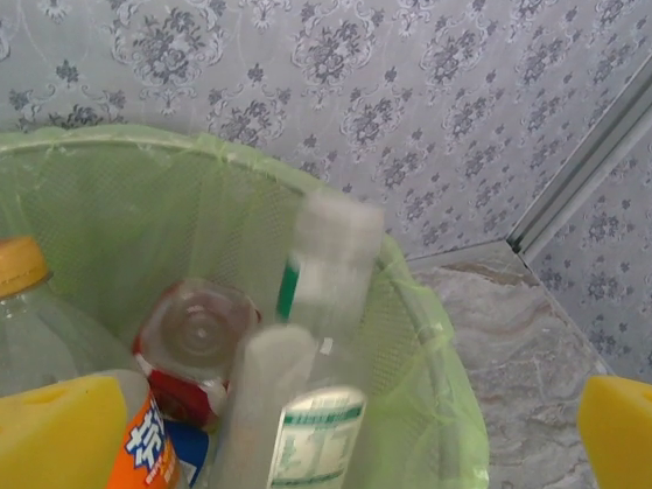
Sideways distance, fingertips to the bin at (437, 335)? Right by 3.9cm
